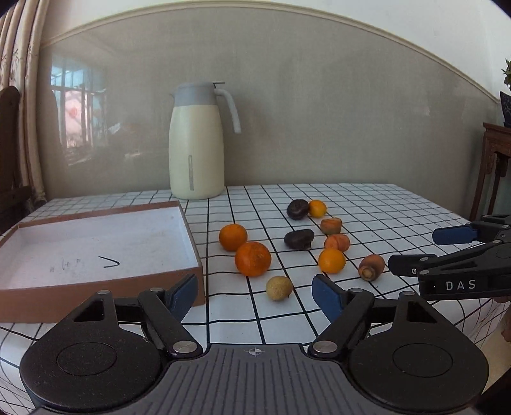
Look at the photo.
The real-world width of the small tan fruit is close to 2.8 cm.
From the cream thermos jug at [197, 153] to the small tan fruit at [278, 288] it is 37.6 cm.
